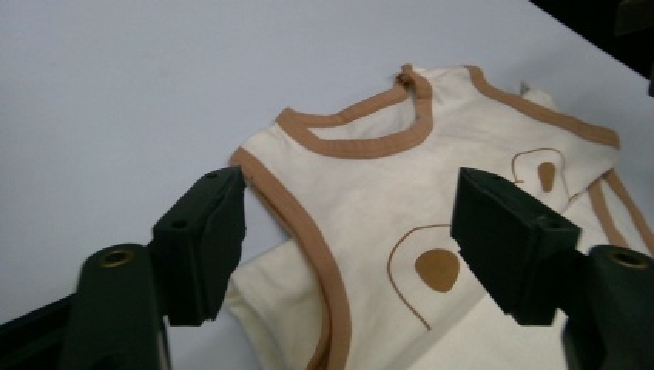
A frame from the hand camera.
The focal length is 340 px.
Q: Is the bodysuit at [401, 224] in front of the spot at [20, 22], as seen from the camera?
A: yes
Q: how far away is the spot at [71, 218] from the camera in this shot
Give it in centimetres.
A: 15.9 centimetres or so.
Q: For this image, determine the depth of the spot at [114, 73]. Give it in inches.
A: Estimated at 8.4 inches.
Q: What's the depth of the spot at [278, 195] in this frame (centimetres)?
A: Looks like 18.3 centimetres.
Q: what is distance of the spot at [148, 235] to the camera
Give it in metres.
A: Close to 0.162 metres.
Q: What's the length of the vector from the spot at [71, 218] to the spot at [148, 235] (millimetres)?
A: About 37 millimetres apart.
